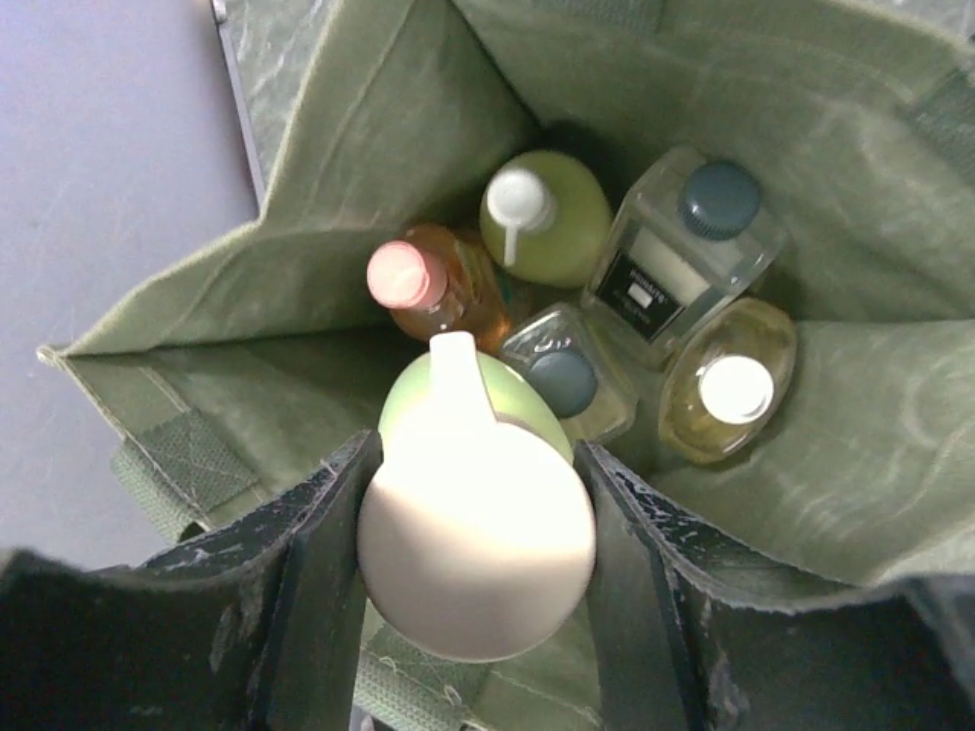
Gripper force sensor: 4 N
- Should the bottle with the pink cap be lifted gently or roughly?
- Gently
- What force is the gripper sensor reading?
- The gripper force sensor reads 4 N.
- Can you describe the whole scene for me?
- The view looks down into an open green bag holding several bottles, some clear and some tinted green, amber or yellow. Their caps and tops are white, pink and dark blue-grey. Two dark gripper fingers are around a bottle with a large pale top in the foreground.
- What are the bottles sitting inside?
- They are inside an open green fabric bag.
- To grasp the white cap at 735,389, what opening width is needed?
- Around 3.1 centimetres
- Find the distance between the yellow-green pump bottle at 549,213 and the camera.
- Around 31.5 centimetres
